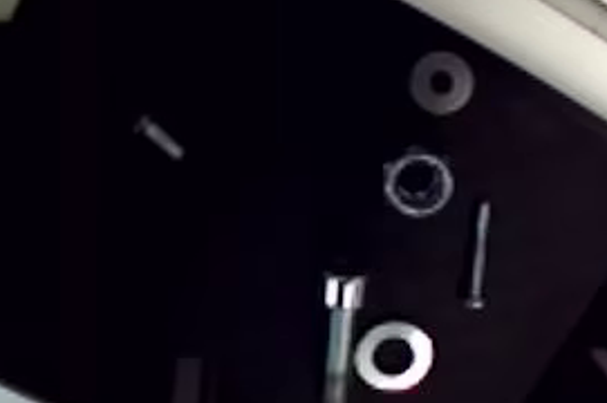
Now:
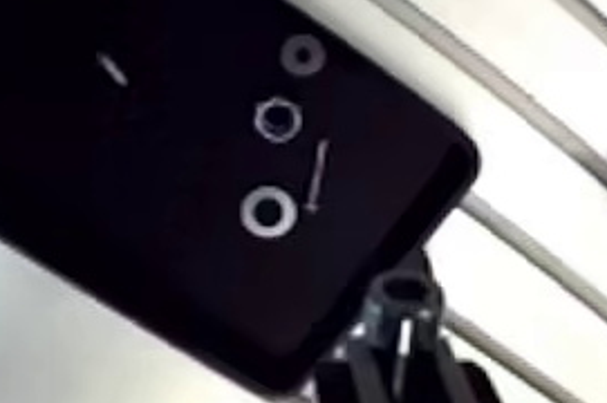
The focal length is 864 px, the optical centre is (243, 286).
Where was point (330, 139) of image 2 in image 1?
[491, 201]
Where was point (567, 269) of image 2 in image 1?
out of view
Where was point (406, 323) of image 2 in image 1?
moved
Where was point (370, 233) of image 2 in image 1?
[556, 323]
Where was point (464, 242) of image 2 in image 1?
out of view
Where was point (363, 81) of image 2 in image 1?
[531, 109]
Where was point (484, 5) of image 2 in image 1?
out of view
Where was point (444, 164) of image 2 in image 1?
out of view
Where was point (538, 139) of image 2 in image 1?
out of view
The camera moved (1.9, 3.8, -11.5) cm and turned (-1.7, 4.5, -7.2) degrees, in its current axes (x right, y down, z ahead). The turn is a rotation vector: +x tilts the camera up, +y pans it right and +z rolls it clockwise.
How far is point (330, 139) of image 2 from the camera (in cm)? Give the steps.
Same point in image 1: (491, 201)
Lens distortion: too large to triangulate
Depth by eye ≈ 36.0 cm
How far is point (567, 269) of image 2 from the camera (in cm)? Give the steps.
Same point in image 1: out of view, so can't triangulate
Depth by eye ≈ 39.4 cm
